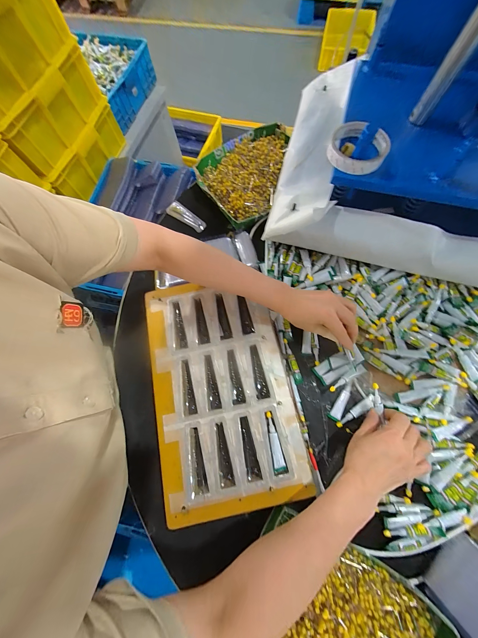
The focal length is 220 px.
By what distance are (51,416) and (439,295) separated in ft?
2.022

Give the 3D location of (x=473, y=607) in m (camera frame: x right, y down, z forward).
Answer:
(0.318, 0.390, 0.312)

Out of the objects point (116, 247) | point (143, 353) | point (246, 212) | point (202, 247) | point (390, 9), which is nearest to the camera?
point (116, 247)

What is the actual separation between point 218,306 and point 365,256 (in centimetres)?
30.0

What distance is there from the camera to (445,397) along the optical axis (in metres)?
0.388

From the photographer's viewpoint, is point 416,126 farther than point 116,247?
Yes

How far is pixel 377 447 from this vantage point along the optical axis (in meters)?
0.300

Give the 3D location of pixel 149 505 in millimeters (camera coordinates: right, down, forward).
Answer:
(-152, 314, 377)

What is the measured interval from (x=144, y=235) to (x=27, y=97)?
0.659 metres

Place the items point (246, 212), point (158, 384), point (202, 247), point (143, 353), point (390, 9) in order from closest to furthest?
point (202, 247), point (158, 384), point (143, 353), point (246, 212), point (390, 9)

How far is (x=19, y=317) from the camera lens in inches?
6.92

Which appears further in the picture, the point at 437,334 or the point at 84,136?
the point at 84,136

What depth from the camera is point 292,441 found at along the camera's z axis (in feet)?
1.162

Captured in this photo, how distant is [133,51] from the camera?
2.857 ft

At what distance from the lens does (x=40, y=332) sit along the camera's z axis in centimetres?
19.1

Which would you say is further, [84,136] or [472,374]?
[84,136]

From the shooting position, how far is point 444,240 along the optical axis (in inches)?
15.07

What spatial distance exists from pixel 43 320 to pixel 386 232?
501 mm

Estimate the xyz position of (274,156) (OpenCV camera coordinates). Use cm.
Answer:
(8.4, -39.2, 52.1)

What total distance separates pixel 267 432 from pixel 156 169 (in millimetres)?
864

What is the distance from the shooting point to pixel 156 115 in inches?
40.20

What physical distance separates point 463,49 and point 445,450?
59.4cm

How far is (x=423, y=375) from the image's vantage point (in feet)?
1.319
